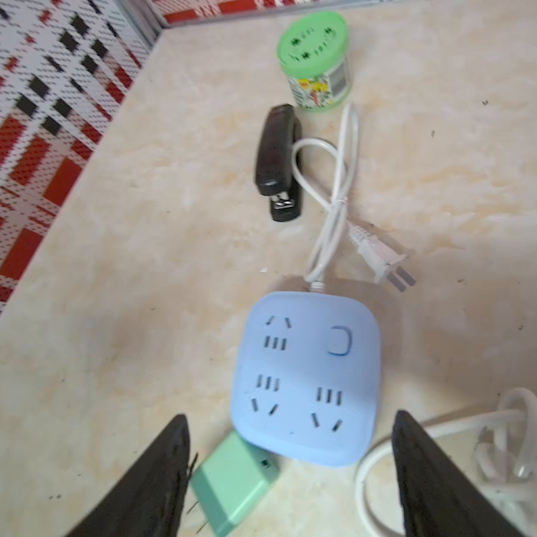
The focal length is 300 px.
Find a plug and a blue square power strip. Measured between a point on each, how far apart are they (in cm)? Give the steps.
Plug: pixel (236, 481), depth: about 19.4 cm
Blue square power strip: pixel (307, 376), depth: about 19.8 cm
Offset across the image: about 7.8 cm
Depth offset = 19.8 - 19.4 = 0.4 cm
Distance = sqrt(offset across the image^2 + depth offset^2) = sqrt(7.8^2 + 0.4^2) = 7.8 cm
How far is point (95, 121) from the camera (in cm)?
48.7
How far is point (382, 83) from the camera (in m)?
0.302
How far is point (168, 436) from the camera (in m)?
0.082
